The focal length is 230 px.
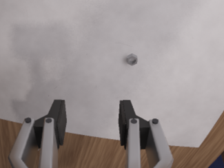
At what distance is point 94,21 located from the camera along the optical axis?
0.256 meters

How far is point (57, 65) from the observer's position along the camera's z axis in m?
0.295

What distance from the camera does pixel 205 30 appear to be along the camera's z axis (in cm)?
26.0

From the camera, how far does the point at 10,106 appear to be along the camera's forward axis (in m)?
0.347

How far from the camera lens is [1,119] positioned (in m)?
0.370

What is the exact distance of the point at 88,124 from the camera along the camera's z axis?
0.364 metres

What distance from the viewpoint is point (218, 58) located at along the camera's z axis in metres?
0.284

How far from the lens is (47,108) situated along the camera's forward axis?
345mm

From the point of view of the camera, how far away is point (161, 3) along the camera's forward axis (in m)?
0.242
